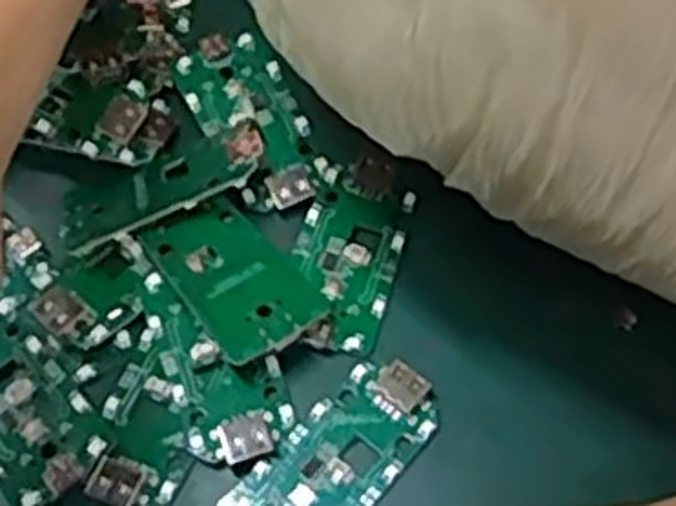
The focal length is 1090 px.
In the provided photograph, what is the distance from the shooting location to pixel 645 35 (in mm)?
181

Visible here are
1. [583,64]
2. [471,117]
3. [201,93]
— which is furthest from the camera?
[201,93]

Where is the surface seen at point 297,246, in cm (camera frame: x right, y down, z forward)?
(-1.2, -0.2, 32.1)

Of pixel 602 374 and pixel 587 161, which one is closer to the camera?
pixel 587 161

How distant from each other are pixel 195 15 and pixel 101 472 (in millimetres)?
159

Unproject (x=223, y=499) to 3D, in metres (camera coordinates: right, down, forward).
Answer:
(-0.030, 0.065, 0.289)

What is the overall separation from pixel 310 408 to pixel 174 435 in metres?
0.04

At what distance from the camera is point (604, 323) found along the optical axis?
1.011ft

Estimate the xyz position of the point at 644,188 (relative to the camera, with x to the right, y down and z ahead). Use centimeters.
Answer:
(6.0, -1.3, 20.9)

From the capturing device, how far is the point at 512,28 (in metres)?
0.19

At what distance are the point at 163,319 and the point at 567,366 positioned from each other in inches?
4.53

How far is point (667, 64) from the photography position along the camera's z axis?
0.18 m

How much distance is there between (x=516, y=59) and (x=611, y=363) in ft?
0.43

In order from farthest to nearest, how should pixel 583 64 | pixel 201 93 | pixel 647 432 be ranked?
1. pixel 201 93
2. pixel 647 432
3. pixel 583 64

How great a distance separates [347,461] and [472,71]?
0.415ft

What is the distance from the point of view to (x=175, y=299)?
313mm

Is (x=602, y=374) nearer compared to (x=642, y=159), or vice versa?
(x=642, y=159)

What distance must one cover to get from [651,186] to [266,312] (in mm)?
128

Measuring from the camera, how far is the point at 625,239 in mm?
224

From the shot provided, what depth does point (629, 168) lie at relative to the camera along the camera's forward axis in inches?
8.12

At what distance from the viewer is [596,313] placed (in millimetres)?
310

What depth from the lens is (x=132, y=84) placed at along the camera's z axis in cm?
34.2

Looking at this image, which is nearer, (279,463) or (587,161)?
(587,161)
